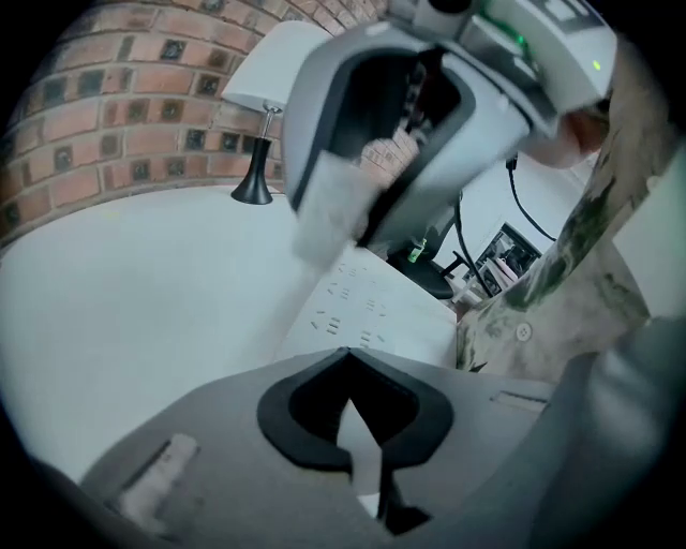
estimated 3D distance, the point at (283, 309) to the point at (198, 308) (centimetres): 7.7
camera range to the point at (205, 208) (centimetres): 22.0
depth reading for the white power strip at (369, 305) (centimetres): 20.0
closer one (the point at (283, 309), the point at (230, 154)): point at (283, 309)
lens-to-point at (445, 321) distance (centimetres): 24.8
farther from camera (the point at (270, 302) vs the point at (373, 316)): point at (373, 316)
